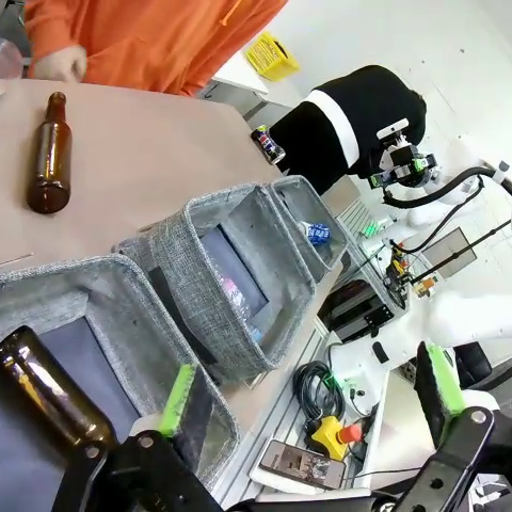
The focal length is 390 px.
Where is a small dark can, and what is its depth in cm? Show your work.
Location: (261, 144)
Opposite edges: (256, 128), (280, 161)
Apparent size = √((280 - 256)² + (161 - 128)²) = 41 px
Physical size ≈ 12.1 cm
Depth = focal length × physical size / apparent size = 390 × 12.1 / 41 = 115.1 cm
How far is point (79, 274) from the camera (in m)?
0.33
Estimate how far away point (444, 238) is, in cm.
247.5
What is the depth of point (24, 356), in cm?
24.5
